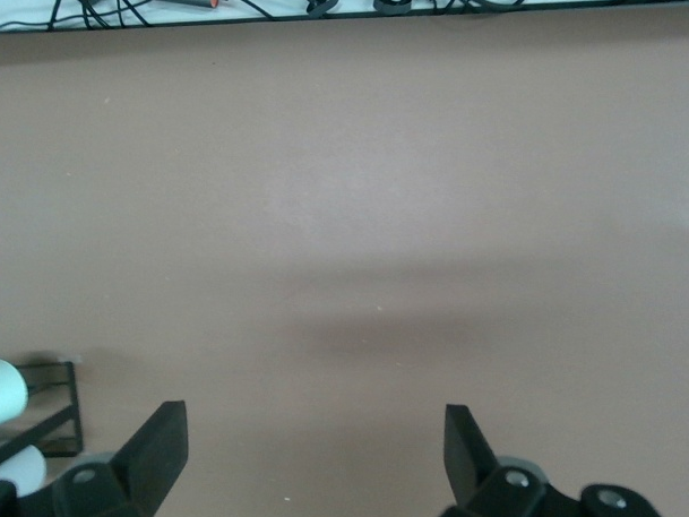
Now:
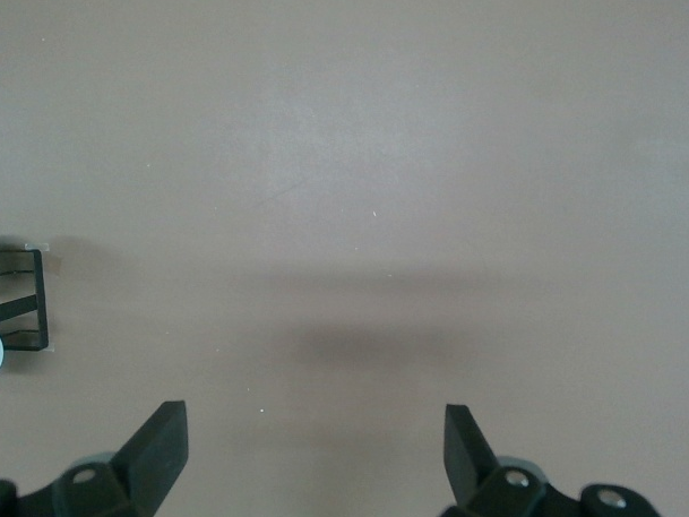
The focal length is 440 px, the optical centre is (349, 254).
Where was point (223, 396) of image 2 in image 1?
[249, 487]
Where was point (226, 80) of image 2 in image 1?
[233, 197]
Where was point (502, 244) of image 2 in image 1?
[503, 327]
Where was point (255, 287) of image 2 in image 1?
[272, 383]
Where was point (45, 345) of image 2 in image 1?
[81, 449]
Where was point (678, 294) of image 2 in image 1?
[679, 361]
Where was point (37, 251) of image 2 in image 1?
[70, 363]
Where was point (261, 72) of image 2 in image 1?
[265, 187]
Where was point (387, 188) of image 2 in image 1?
[389, 283]
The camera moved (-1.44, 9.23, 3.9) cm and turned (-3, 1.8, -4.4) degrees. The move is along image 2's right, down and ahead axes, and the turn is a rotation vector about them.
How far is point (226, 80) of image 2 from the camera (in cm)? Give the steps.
Match in image 1: (233, 197)
Lens distortion: small
Without the rotation = (233, 197) rotated by (3, -1.8, 4.4) degrees = (223, 163)
Disparity in y = 163 - 80 = 83 px
Pixels from centre = 163 - 254 = -91 px
Depth = (focal length * move down - pixels from centre * move ahead) / disparity = (440 * 9.23 - (-91) * 3.9) / 83 = (4061.2 - (-354.9)) / 83 = 4416.1 / 83 = 53.2 cm
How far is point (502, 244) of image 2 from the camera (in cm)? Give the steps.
Match in image 1: (503, 327)
Lens distortion: small
Without the rotation = (503, 327) rotated by (3, -1.8, 4.4) degrees = (481, 314)
Disparity in y = 314 - 244 = 70 px
Pixels from centre = 314 - 254 = 60 px
Depth = (focal length * move down - pixels from centre * move ahead) / disparity = (440 * 9.23 - 60 * 3.9) / 70 = (4061.2 - 234) / 70 = 3827.2 / 70 = 54.7 cm
